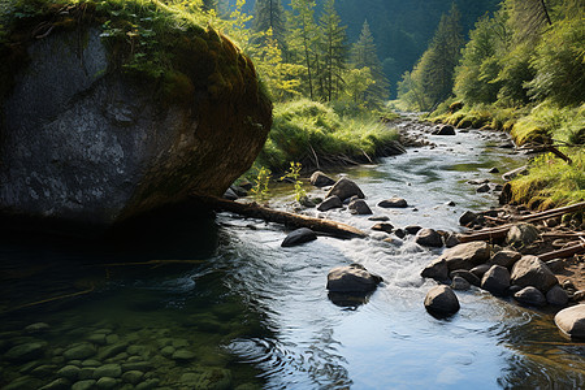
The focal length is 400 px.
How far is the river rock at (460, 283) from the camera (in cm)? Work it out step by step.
Edge pixels: (450, 285), (470, 285)
True size ≈ 23.8 cm
Size in pixels = 470 − 450 = 20 px
Depth = focal length × true size ÷ size in pixels = 400 × 23.8 ÷ 20 = 476.0 cm
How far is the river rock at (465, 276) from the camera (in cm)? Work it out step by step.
Edge pixels: (450, 272), (480, 280)
True size ≈ 36.8 cm
Size in pixels = √((480 − 450)² + (280 − 272)²) = 31 px
Depth = focal length × true size ÷ size in pixels = 400 × 36.8 ÷ 31 = 474.8 cm
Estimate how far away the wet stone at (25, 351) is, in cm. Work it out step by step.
Edge pixels: (4, 356), (46, 347)
True size ≈ 31.5 cm
Size in pixels = √((46 − 4)² + (356 − 347)²) = 43 px
Depth = focal length × true size ÷ size in pixels = 400 × 31.5 ÷ 43 = 293.0 cm
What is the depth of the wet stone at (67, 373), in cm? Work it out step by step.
Edge pixels: (57, 372), (80, 372)
True size ≈ 15.9 cm
Size in pixels = 80 − 57 = 23 px
Depth = focal length × true size ÷ size in pixels = 400 × 15.9 ÷ 23 = 276.5 cm
